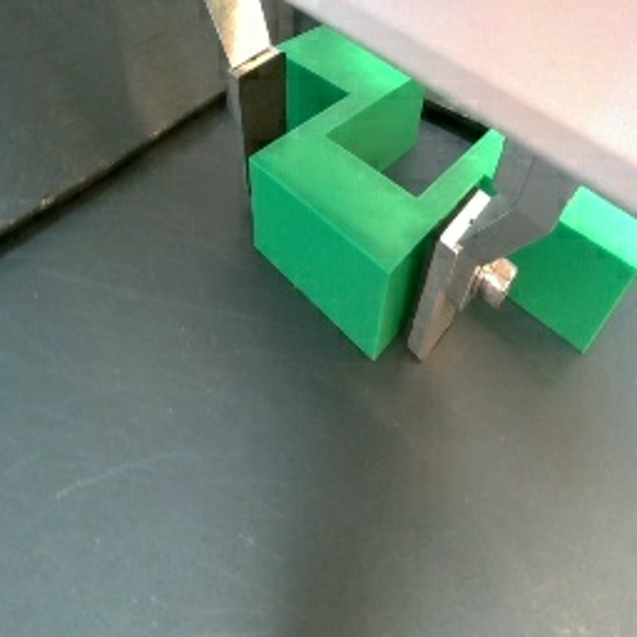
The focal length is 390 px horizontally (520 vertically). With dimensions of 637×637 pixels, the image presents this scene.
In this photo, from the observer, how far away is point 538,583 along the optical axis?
0.10m

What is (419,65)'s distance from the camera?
71 millimetres

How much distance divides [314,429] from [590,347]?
10.1 cm

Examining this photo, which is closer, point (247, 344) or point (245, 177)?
point (247, 344)

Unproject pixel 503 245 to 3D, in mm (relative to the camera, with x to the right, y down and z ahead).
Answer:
(49, -14, 98)

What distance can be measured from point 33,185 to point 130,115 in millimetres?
47

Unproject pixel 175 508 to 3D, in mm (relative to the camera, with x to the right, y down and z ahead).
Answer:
(-36, 37, 103)

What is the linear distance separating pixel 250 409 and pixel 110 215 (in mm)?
96

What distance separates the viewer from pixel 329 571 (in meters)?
0.10

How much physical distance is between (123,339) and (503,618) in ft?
0.41

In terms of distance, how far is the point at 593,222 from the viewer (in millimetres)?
124

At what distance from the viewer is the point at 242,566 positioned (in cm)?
9.6

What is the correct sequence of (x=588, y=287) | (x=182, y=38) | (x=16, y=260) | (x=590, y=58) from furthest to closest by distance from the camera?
(x=182, y=38) → (x=16, y=260) → (x=588, y=287) → (x=590, y=58)

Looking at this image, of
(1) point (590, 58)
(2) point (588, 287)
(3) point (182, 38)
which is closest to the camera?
(1) point (590, 58)

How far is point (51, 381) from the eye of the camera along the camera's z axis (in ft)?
0.40

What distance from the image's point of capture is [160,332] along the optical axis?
133 mm

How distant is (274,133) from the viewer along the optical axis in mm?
161

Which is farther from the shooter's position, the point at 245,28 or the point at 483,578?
the point at 245,28

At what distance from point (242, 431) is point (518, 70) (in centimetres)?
9.3

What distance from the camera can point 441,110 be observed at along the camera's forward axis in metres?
0.20

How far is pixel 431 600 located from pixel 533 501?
38 mm

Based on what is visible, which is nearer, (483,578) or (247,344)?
(483,578)

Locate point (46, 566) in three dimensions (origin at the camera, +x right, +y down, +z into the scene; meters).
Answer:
(-0.065, 0.045, 0.095)
